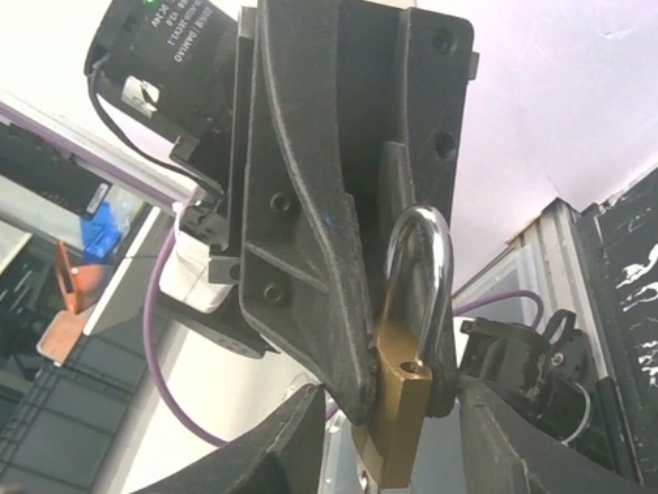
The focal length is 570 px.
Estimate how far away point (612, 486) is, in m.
0.078
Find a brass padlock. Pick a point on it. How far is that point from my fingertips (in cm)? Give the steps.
Where the fingertips would meet: pixel (370, 386), depth ≈ 14.9 cm
Brass padlock: pixel (385, 438), depth ≈ 12.9 cm
Ahead = object depth - fingertip depth = 12.9 - 14.9 = -2.0 cm
Right of the fingertips ≈ 0.5 cm
Down from the fingertips ≈ 0.9 cm
Distance = sqrt(ahead^2 + right^2 + down^2) = sqrt((-2.0)^2 + 0.5^2 + 0.9^2) = 2.2 cm
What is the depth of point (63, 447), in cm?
202.6
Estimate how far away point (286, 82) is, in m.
0.154
